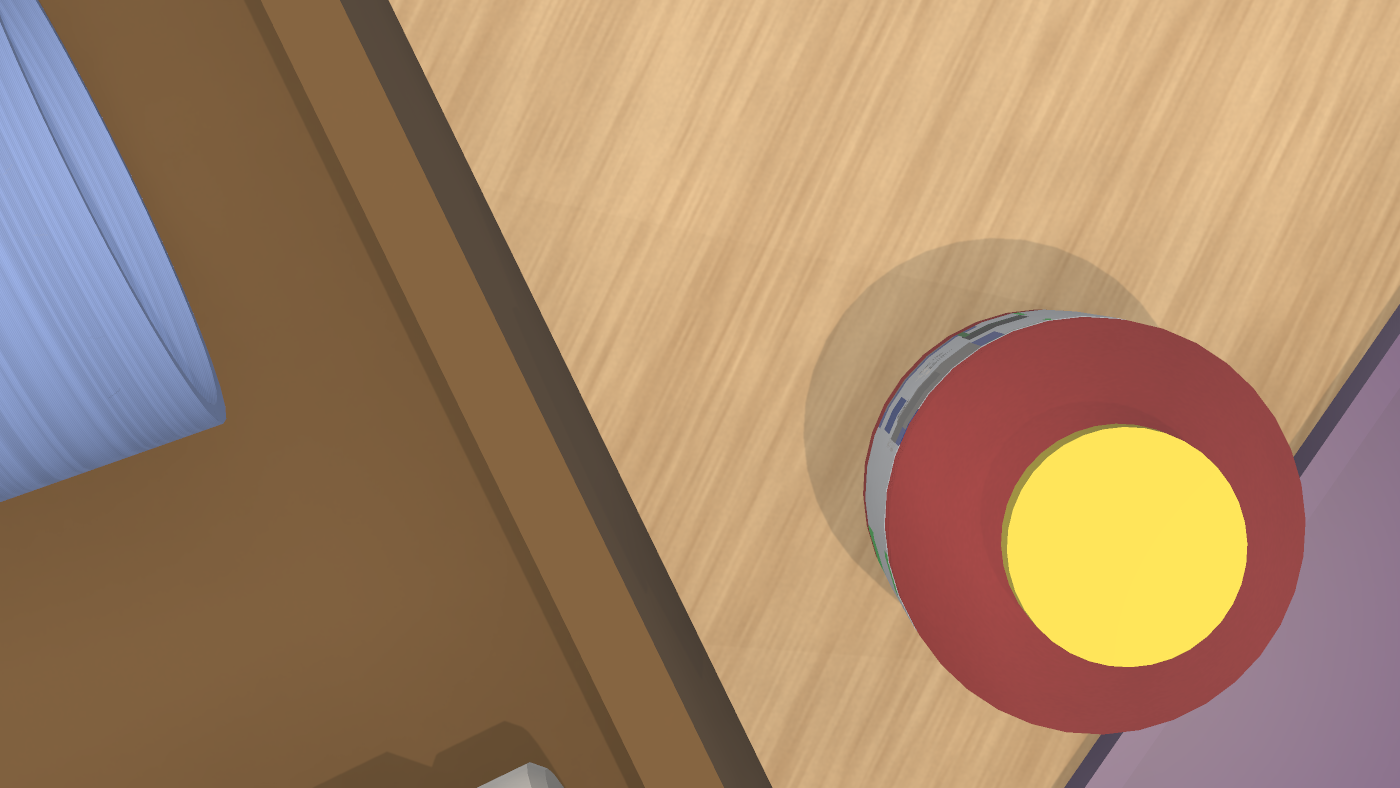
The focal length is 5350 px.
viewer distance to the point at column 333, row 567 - 83.0 cm
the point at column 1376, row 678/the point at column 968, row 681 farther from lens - The point at column 1376, row 678
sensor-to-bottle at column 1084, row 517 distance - 66.7 cm
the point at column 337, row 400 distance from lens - 82.9 cm
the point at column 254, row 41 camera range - 82.8 cm
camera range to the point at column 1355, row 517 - 82.9 cm
